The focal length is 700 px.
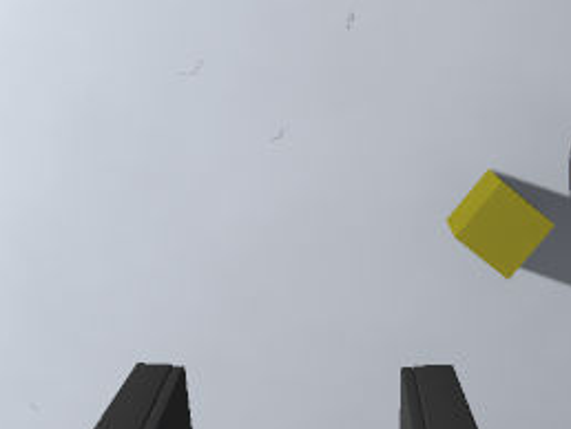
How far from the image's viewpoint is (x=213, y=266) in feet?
0.872

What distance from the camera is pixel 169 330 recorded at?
0.274 metres

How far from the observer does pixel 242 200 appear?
25.9 cm

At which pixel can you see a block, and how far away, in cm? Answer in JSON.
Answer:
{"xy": [499, 224], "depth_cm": 22.6}

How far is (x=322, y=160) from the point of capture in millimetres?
252

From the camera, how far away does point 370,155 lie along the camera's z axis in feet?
0.819
